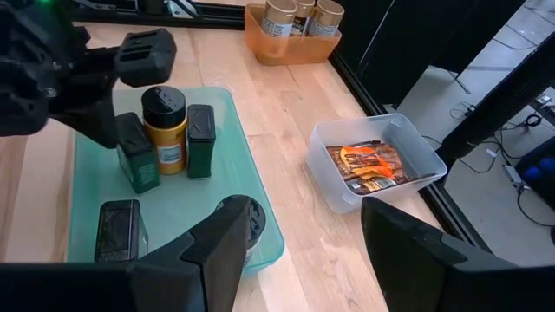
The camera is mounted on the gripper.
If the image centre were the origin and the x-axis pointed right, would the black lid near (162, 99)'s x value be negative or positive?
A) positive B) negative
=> B)
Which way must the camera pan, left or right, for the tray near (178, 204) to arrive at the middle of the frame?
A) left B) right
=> A)
